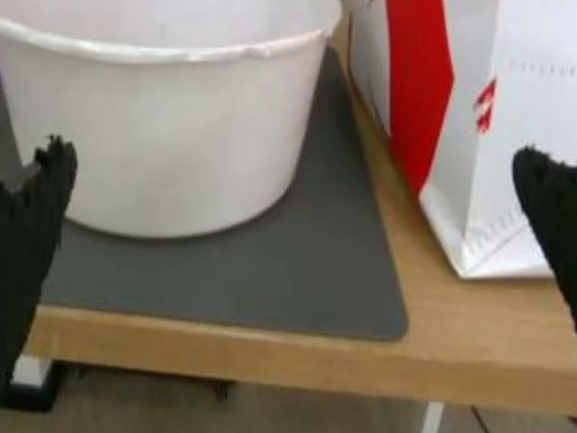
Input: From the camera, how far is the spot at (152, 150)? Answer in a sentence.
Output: The photo places the spot at (152, 150) at a depth of 0.281 meters.
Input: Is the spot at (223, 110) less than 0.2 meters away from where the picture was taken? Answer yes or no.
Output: no
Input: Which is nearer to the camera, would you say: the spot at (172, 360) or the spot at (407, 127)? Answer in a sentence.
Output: Between the spot at (172, 360) and the spot at (407, 127), the lens is nearest to the spot at (172, 360).
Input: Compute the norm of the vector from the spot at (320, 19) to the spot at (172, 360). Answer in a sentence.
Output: The estimated distance from the spot at (172, 360) to the spot at (320, 19) is 0.198 meters.
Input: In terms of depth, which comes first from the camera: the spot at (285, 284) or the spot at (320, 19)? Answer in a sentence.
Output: The nearer to the camera, of the spot at (285, 284) and the spot at (320, 19), is the spot at (285, 284).
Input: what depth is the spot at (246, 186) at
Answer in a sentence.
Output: The distance between the lens and the spot at (246, 186) is 0.321 meters.
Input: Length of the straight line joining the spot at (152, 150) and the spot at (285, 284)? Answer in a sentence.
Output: Between the spot at (152, 150) and the spot at (285, 284), the distance is 0.093 meters.
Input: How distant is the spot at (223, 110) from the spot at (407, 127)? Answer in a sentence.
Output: The distance separating the spot at (407, 127) and the spot at (223, 110) is roughly 0.130 meters.
